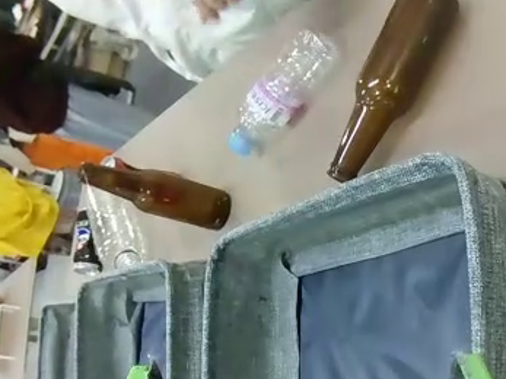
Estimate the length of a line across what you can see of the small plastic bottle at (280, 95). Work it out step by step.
Real size ≈ 5.4 cm
Edge pixels: (261, 79), (298, 110)
Apparent size = √((298 - 261)² + (110 - 79)²) = 48 px
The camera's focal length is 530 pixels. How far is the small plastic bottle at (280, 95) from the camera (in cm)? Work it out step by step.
Depth = focal length × real size / apparent size = 530 × 5.4 / 48 = 59.6 cm
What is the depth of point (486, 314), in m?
0.28
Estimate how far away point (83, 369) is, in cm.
73.6
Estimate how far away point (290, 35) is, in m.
0.64
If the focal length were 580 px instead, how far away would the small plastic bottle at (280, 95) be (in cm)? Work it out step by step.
Depth = focal length × real size / apparent size = 580 × 5.4 / 48 = 65.2 cm
